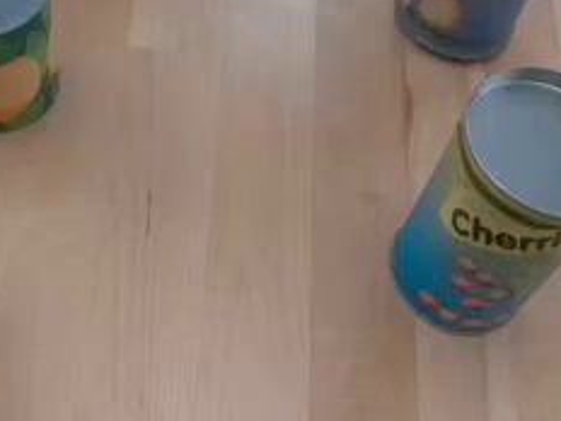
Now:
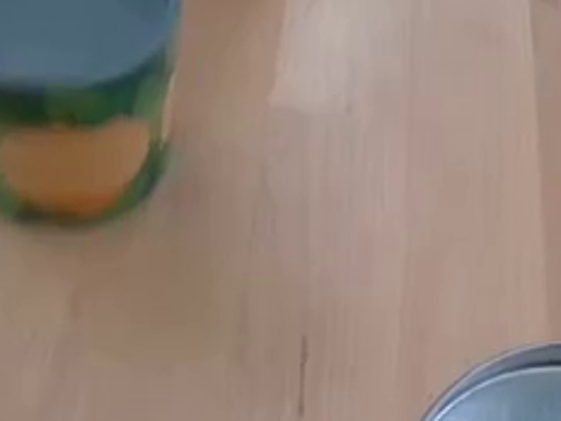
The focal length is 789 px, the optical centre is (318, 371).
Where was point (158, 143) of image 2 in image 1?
[48, 74]
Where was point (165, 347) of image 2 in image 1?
[61, 199]
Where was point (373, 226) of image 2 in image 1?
[196, 121]
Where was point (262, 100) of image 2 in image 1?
[121, 44]
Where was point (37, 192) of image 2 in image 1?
out of view
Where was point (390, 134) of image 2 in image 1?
[209, 61]
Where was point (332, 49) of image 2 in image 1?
[170, 6]
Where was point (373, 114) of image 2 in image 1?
[198, 49]
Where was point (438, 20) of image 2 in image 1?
out of view
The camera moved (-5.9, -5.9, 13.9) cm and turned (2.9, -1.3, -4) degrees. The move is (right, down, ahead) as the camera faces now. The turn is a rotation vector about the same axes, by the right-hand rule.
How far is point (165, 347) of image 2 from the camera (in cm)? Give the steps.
Same point in image 1: (61, 199)
Lens distortion: small
Corrected for the turn = (61, 199) rotated by (-2.9, 1.3, 4) degrees = (94, 225)
Parallax in y = 225 - 347 = -122 px
Pixels from centre = 225 - 371 = -146 px
Depth = (focal length * move down - pixels from centre * move ahead) / parallax = (789 * (-5.9) - (-146) * 13.9) / (-122) = (-4655.1 - (-2029.4)) / (-122) = -2625.7 / (-122) = 21.5 cm
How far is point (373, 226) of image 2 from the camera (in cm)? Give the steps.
Same point in image 1: (196, 121)
Lens distortion: small
Corrected for the turn = (196, 121) rotated by (-2.9, 1.3, 4) degrees = (232, 158)
Parallax in x = 232 - 373 = -141 px
Pixels from centre = 232 - 318 = -86 px
Depth = (focal length * move right - pixels from centre * move ahead) / parallax = (789 * (-5.9) - (-86) * 13.9) / (-141) = (-4655.1 - (-1195.4)) / (-141) = -3459.7 / (-141) = 24.5 cm
